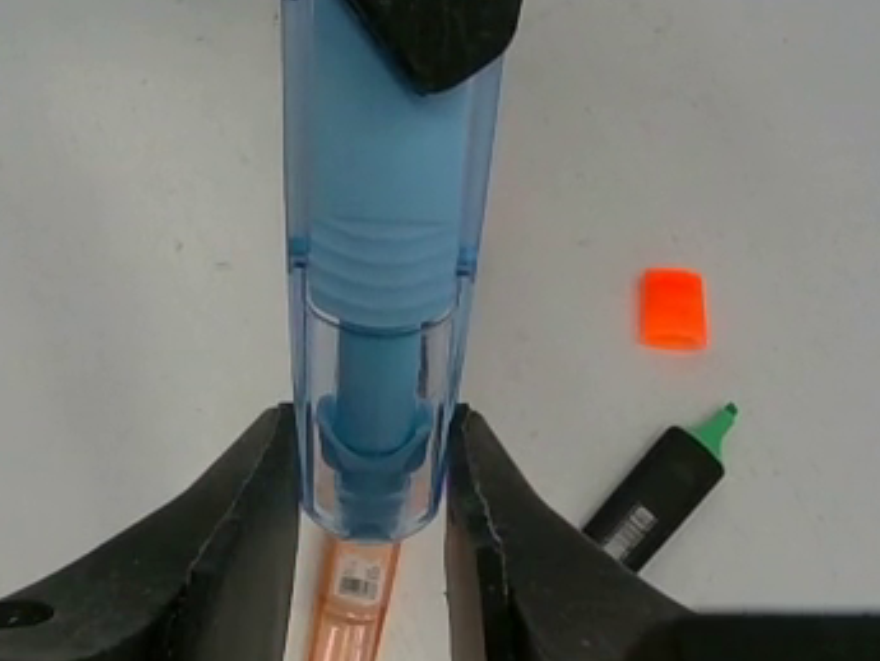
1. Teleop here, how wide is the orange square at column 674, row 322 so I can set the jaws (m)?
roughly 0.026 metres
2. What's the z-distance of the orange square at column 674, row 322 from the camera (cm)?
roughly 40.6 centimetres
